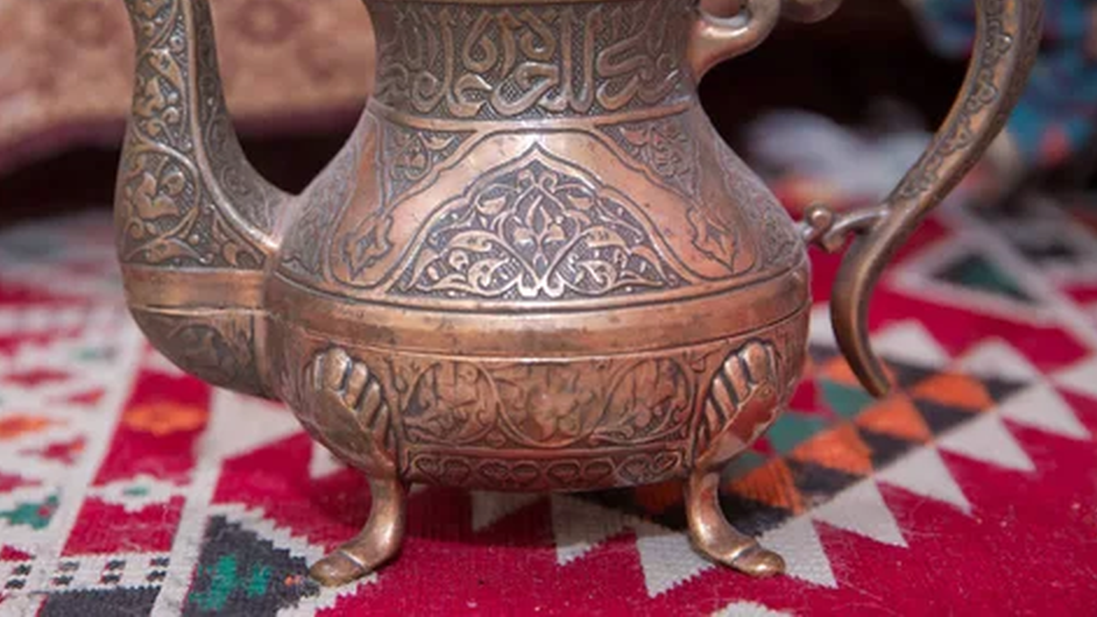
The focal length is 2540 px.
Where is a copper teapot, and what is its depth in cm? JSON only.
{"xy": [539, 199], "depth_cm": 63.4}
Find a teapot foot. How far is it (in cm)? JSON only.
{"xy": [369, 539], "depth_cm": 66.2}
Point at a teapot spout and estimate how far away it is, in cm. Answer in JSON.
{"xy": [185, 171], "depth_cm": 67.5}
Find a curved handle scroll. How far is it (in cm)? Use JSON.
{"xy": [991, 64], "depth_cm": 66.9}
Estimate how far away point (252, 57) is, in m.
1.010
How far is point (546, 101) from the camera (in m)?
0.644
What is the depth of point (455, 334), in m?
0.625
